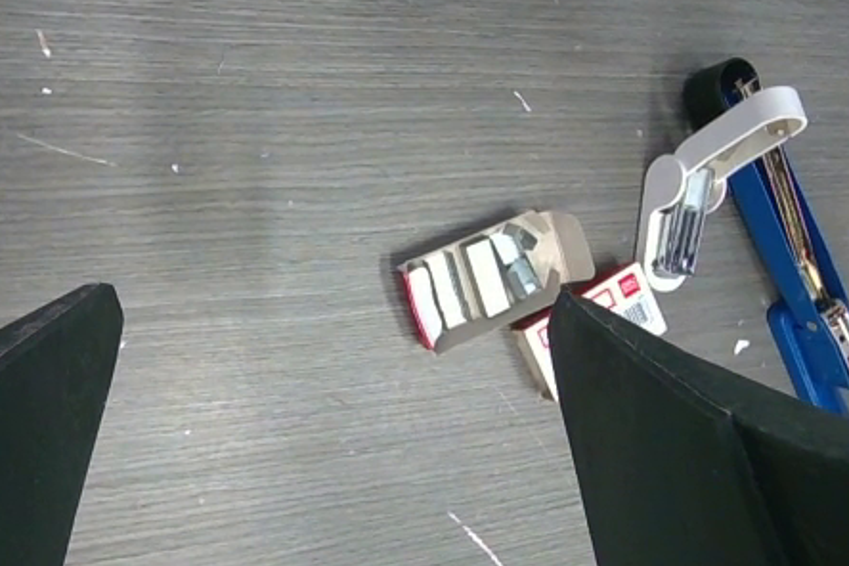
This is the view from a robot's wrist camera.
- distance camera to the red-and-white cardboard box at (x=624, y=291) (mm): 351
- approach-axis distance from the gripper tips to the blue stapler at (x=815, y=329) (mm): 117
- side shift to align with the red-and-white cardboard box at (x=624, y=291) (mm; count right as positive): 133
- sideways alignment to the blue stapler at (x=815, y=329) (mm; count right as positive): 244
